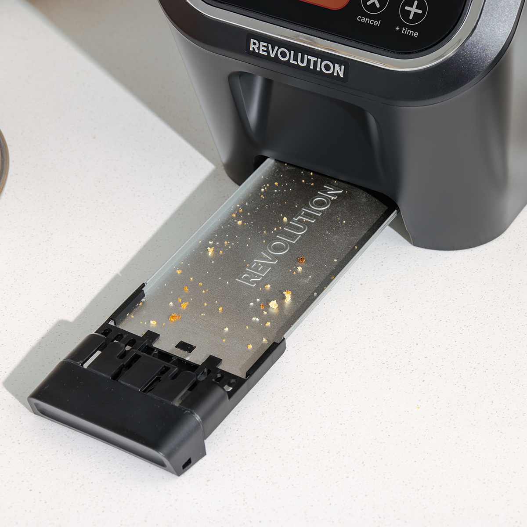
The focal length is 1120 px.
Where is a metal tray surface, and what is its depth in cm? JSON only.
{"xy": [259, 264], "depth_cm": 55.7}
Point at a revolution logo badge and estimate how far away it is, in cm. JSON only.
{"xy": [297, 58], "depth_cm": 51.9}
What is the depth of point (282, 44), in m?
0.52
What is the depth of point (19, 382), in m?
0.54
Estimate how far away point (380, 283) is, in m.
0.57
